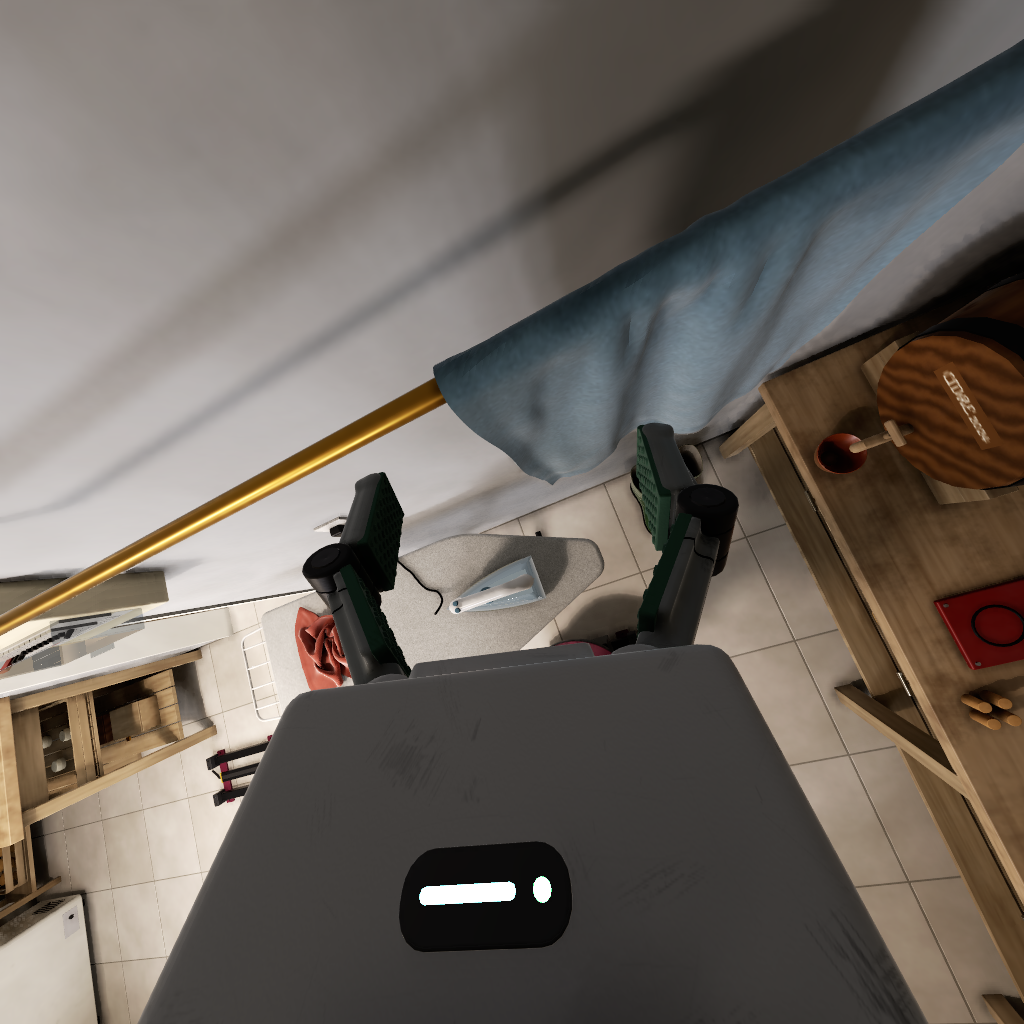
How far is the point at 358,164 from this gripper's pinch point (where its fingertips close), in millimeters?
244

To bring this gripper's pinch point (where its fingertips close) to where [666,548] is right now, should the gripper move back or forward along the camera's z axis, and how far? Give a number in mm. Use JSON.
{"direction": "back", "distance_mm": 64}

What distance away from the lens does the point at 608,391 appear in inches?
10.16

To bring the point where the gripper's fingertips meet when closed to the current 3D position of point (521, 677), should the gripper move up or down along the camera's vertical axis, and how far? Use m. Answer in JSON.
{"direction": "down", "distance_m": 0.041}

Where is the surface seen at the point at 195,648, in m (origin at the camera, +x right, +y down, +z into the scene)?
(-2.170, 0.936, 2.498)

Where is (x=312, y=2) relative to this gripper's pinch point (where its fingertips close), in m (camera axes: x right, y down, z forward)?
(-0.093, -0.223, 0.012)

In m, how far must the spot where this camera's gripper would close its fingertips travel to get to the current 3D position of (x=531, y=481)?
1.08

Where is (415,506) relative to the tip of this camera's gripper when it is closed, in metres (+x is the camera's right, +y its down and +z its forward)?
(-0.274, -0.002, 0.879)

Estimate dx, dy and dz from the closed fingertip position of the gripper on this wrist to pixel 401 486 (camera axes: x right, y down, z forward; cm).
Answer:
(-25.4, -4.5, 68.0)

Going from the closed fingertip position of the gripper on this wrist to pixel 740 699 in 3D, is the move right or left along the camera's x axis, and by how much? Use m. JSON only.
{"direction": "right", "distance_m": 0.032}

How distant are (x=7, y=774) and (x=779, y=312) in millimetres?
3066

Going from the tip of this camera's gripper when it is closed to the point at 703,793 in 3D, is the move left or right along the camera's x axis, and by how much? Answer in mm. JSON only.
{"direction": "right", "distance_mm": 23}

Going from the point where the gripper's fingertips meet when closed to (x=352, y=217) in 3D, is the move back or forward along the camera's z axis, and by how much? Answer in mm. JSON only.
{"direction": "forward", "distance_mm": 105}

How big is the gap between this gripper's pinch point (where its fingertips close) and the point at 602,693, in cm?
11.2

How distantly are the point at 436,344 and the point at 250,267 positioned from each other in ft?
0.61

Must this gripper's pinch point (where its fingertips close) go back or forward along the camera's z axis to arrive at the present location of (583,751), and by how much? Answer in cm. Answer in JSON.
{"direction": "back", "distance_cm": 10.9}

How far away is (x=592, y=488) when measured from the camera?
178.7 cm

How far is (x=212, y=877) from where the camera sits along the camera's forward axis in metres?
0.05

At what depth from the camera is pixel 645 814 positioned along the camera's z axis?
0.140 feet

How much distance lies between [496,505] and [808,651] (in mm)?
1406
